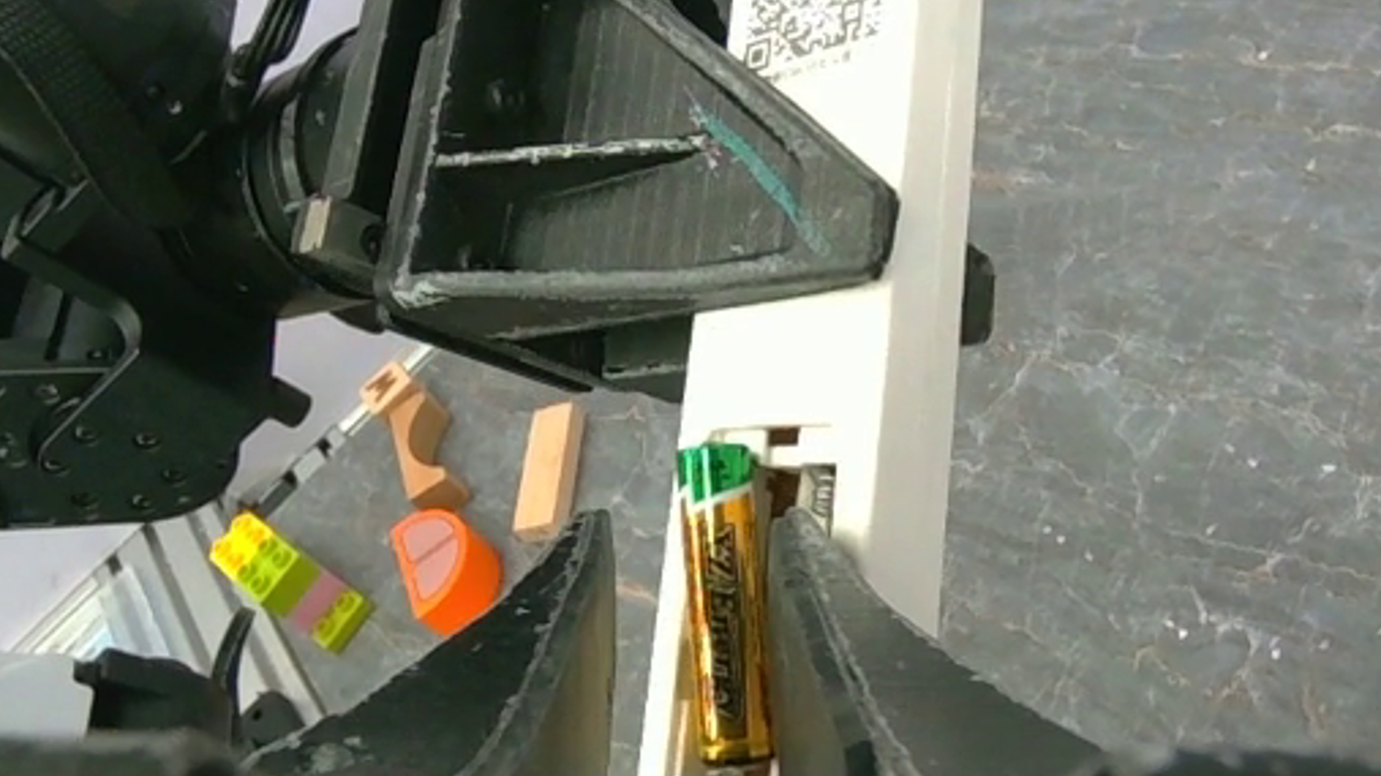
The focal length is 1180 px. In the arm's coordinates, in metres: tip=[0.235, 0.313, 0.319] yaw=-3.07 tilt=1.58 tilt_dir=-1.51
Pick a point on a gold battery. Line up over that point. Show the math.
Gold battery: at (723, 532)
Where the gripper would land: (722, 563)
Offset right in the image ≈ 0.000 m
Offset up in the image ≈ 0.004 m
Image right, in the arm's axes = (cos(yaw), sin(yaw)) = (cos(-3.07), sin(-3.07)) = (-0.997, -0.072)
Image up, in the arm's axes = (-sin(yaw), cos(yaw)) = (0.072, -0.997)
Move = offset right * image right + offset up * image up = 0.000 * (-0.997, -0.072) + 0.004 * (0.072, -0.997) = (0.000, -0.004) m
Goal = tip + move = (0.235, 0.313) + (0.000, -0.004) = (0.235, 0.309) m
Distance to move = sqrt(0.000^2 + (-0.004)^2) = 0.004 m
Lined up already (within 0.02 m)? 0.004 < 0.02, so yes
